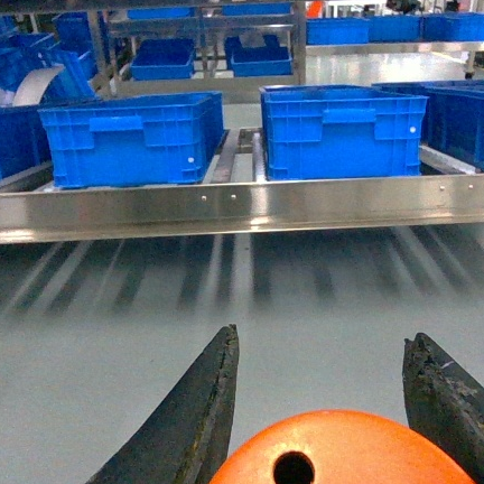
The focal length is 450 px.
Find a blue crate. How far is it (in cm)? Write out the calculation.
Location: (326, 132)
Opposite edges: (265, 134), (419, 129)
Apparent size = sqrt((419 - 265)^2 + (134 - 129)^2) = 154 px
Physical size ≈ 30.8 cm
Depth = focal length * physical size / apparent size = 450 * 30.8 / 154 = 90.0 cm
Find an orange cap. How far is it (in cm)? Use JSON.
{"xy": [328, 452], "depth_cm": 6.4}
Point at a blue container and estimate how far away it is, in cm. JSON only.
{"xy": [143, 140], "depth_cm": 92.6}
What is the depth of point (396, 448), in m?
0.070
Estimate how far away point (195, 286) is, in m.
1.216
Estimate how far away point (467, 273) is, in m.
1.209
